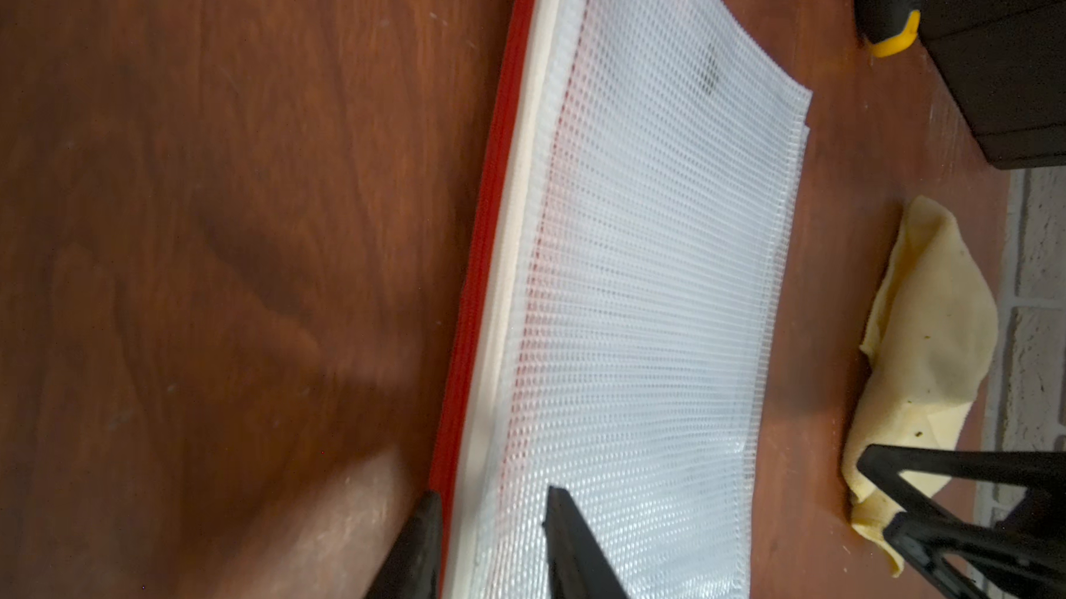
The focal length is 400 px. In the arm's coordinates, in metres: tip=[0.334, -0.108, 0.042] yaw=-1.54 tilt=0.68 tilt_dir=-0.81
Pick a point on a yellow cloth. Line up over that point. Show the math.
Yellow cloth: pixel (928, 345)
Going straight down, the gripper lands at: (482, 474)
Gap right in the picture: about 0.320 m
Gap up in the picture: about -0.003 m
Picture right, in the arm's axes = (cos(yaw), sin(yaw)) = (cos(-1.54), sin(-1.54)) = (0.031, -1.000)
Picture up, in the arm's axes = (-sin(yaw), cos(yaw)) = (1.000, 0.031)
Move = gap right * picture right + gap up * picture up = 0.320 * (0.031, -1.000) + (-0.003) * (1.000, 0.031) = (0.007, -0.320) m
Target = tip + move = (0.334, -0.108) + (0.007, -0.320) = (0.341, -0.428) m
Length of the move = sqrt(0.007^2 + (-0.320)^2) = 0.320 m
Lined up to begin with (within 0.02 m)? 0.320 >= 0.02, so no
